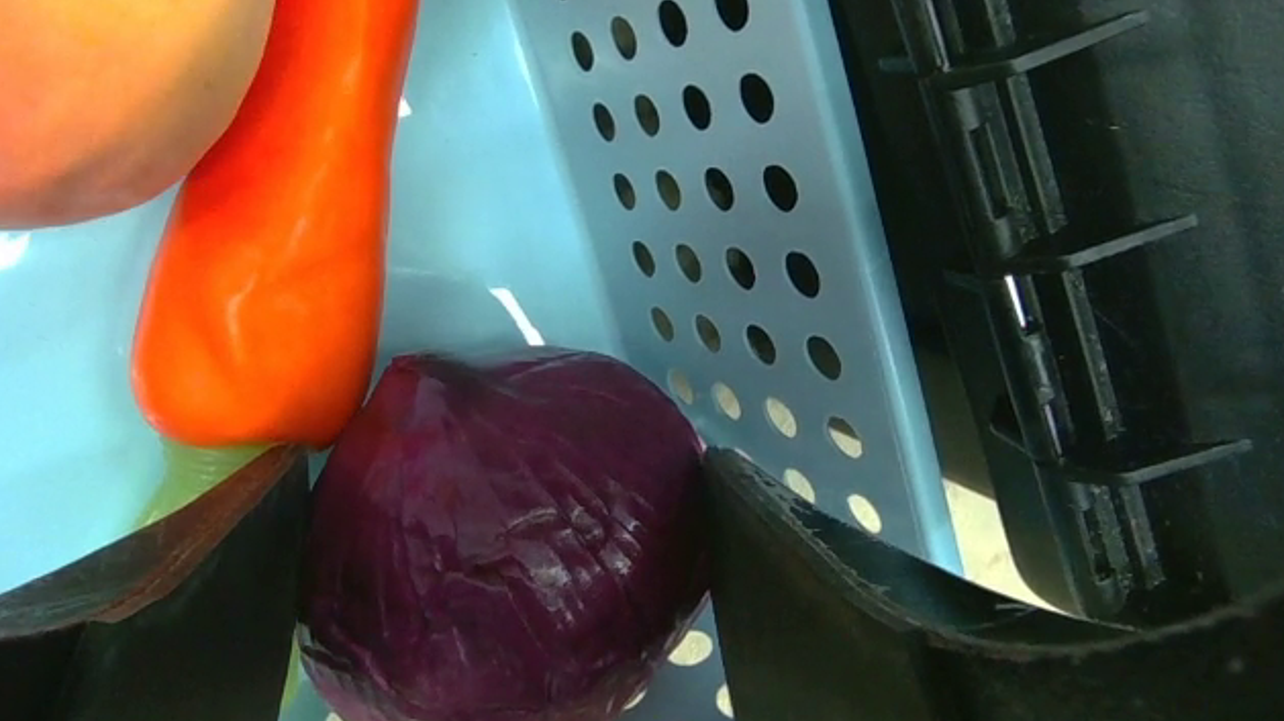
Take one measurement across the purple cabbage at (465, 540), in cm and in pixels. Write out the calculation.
True size: about 5.5 cm
Endpoints: (309, 540), (703, 540)
Apparent size = 703 - 309 = 394 px
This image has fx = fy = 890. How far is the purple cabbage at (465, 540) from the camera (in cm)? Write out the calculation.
Depth = focal length * true size / apparent size = 890 * 5.5 / 394 = 12.4 cm
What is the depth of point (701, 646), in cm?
15.4
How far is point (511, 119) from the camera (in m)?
0.194
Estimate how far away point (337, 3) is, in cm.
14.5
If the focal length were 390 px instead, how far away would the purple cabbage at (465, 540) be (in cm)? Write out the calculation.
Depth = focal length * true size / apparent size = 390 * 5.5 / 394 = 5.4 cm
